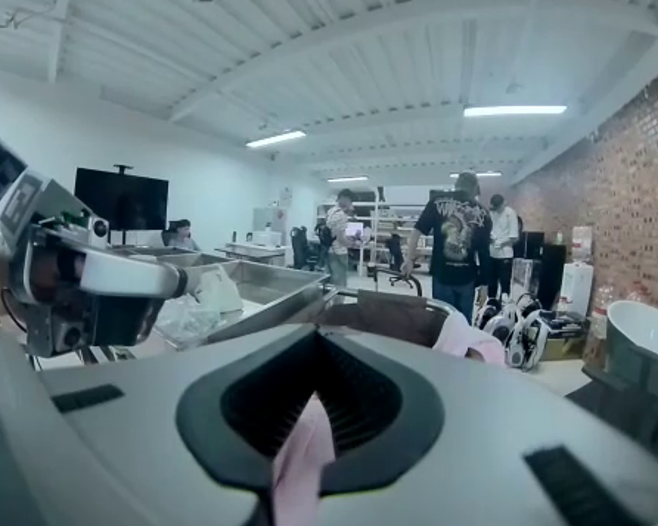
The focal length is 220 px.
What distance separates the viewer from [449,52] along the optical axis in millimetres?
1318

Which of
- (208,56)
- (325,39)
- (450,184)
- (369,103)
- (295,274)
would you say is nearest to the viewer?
(295,274)

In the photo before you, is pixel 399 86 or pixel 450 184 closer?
pixel 399 86

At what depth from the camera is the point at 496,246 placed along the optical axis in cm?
274.8

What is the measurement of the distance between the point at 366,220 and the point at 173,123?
178.76 inches

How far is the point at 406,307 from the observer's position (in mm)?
517

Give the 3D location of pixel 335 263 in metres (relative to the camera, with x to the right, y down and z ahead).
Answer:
(0.082, 0.002, 2.748)

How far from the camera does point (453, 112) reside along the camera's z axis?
2239 millimetres

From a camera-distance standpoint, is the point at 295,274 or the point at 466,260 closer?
the point at 295,274

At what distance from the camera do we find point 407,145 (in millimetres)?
3817

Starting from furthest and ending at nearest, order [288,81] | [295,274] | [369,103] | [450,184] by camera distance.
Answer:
[450,184]
[369,103]
[288,81]
[295,274]

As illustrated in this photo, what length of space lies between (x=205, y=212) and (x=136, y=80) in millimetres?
2361

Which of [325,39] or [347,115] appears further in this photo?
[347,115]

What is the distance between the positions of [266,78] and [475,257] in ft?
8.92

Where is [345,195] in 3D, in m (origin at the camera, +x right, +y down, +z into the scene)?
(0.216, -0.828, 2.631)

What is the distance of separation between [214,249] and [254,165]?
77.49 inches

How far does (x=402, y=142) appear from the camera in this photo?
12.236ft

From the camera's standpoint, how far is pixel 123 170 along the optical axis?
1920mm

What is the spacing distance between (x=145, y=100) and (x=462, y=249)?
4.12 metres

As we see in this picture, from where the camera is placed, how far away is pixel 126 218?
2080mm

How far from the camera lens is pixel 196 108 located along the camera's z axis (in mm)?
2148

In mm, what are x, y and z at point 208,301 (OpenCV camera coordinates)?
(-277, 98, 485)

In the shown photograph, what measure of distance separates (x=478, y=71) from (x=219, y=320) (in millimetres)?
2896
